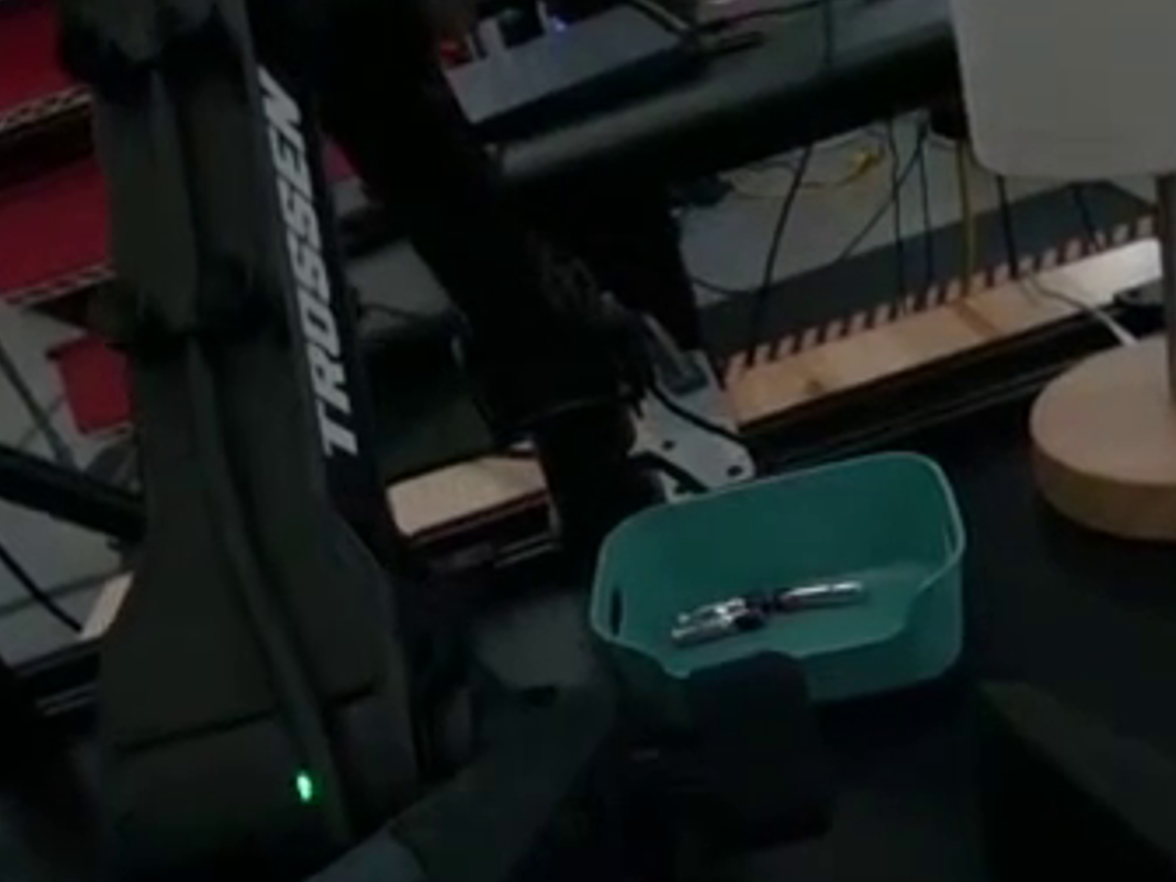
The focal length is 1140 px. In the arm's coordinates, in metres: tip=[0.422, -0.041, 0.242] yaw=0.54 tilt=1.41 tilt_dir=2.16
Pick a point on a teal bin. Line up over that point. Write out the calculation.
Teal bin: pixel (778, 582)
Going straight down, the gripper lands: below the image
Error right in the image: about -0.029 m
Error up in the image: about 0.367 m
Image right, in the arm's axes = (cos(yaw), sin(yaw)) = (cos(0.54), sin(0.54)) = (0.858, 0.514)
Image up, in the arm's axes = (-sin(yaw), cos(yaw)) = (-0.514, 0.858)
Move = error right * image right + error up * image up = -0.029 * (0.858, 0.514) + 0.367 * (-0.514, 0.858) = (-0.214, 0.300) m
Target = tip + move = (0.422, -0.041) + (-0.214, 0.300) = (0.208, 0.259) m
Length of the move = sqrt((-0.214)^2 + 0.300^2) = 0.369 m
Lined up before the move (within 0.02 m)? 0.369 >= 0.02, so no
